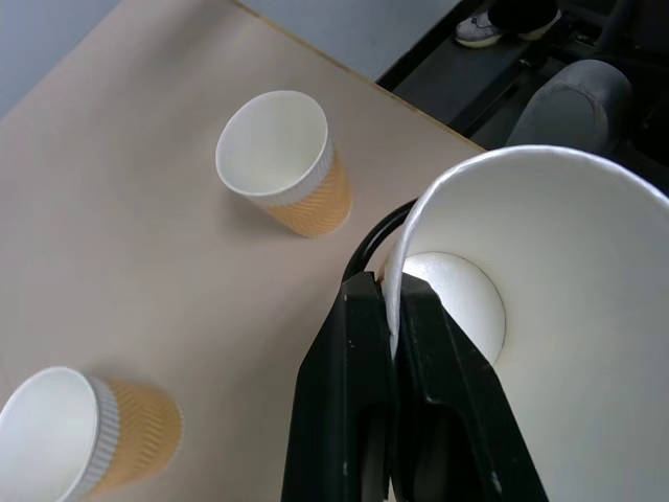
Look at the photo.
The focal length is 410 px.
### Tell me how far into the scene the surface at (x=579, y=155) sits, measured from the camera. Reply in plain English.
Roughly 71 millimetres from the viewpoint.

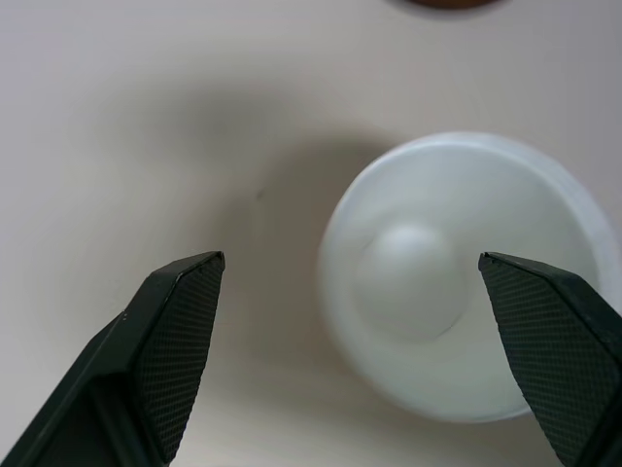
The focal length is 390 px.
### Tell me how far into the scene the surface at (x=593, y=396) sits, measured from the camera. Reply in plain English.
Roughly 63 millimetres from the viewpoint.

